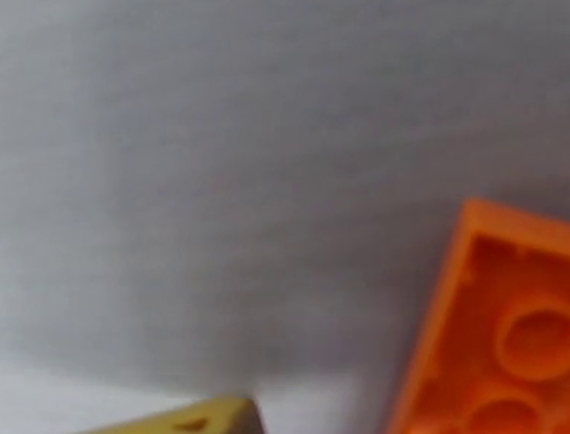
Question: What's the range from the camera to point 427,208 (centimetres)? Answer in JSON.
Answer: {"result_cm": 8.8}

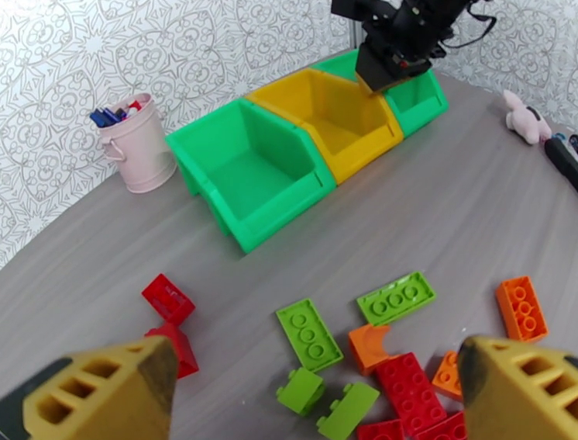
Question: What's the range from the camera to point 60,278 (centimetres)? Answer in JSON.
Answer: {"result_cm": 35.2}

